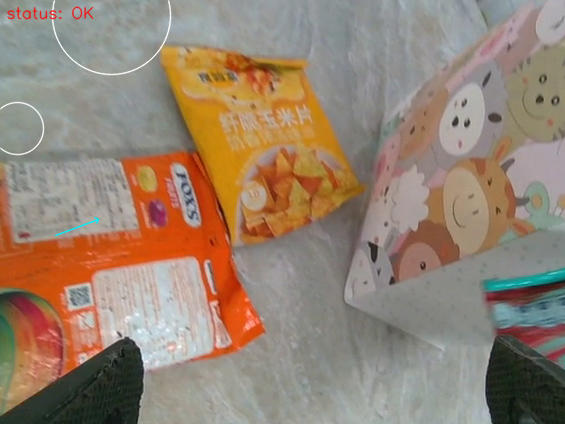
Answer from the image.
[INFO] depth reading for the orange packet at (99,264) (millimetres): 228
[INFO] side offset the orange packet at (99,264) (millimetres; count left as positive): +112
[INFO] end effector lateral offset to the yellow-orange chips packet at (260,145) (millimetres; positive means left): +38
